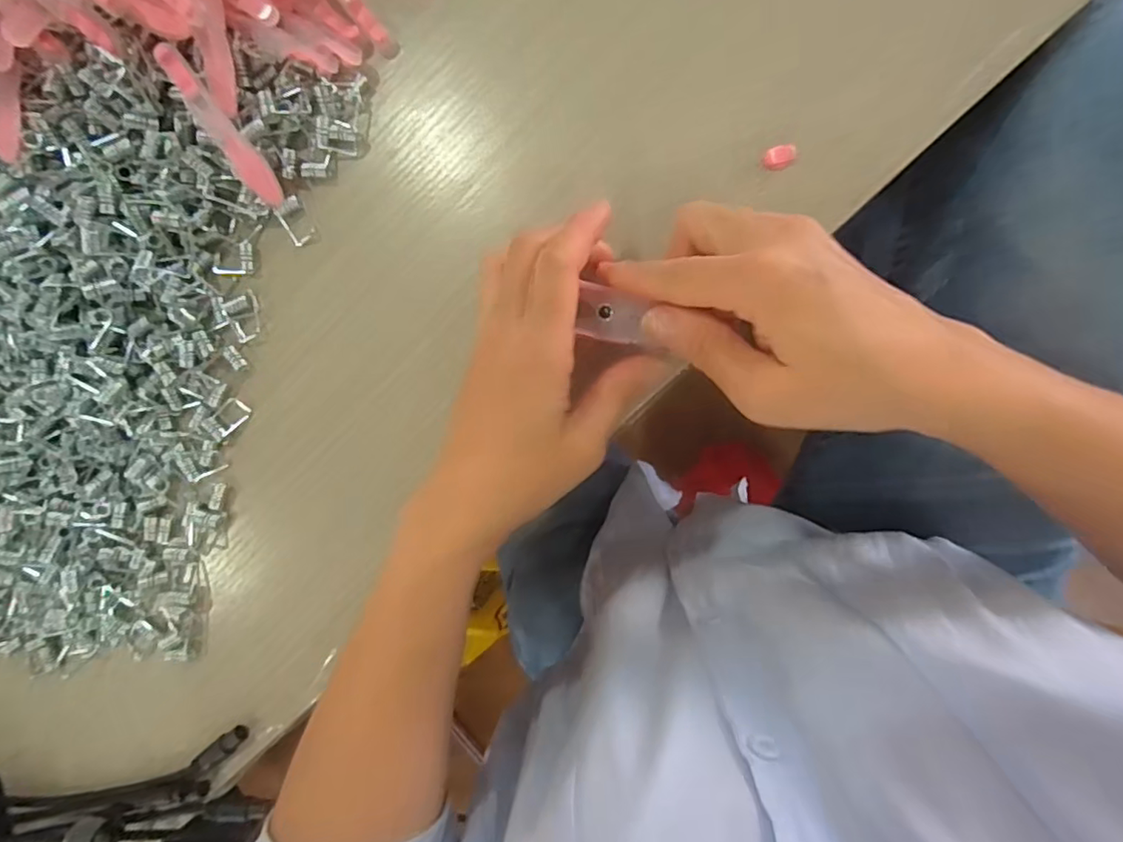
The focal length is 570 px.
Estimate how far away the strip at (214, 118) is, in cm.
27.5
